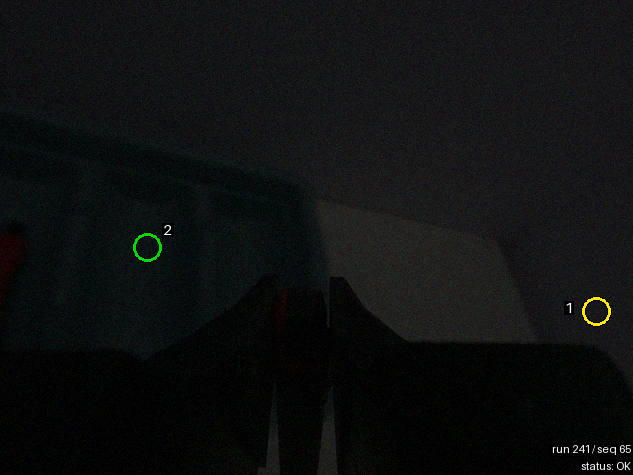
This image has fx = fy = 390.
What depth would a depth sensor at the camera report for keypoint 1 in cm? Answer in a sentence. Relative to the camera, keypoint 1 sits at a depth of 73.3cm.
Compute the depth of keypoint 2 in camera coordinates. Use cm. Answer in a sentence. From where the picture was taken, keypoint 2 is about 43.5cm away.
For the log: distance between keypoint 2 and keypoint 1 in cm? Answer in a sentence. The direct distance between keypoint 2 and keypoint 1 works out to 79.6cm.
